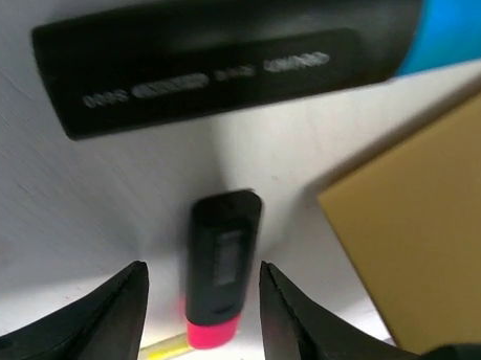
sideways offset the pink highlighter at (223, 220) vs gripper 0.007 meters to the right.
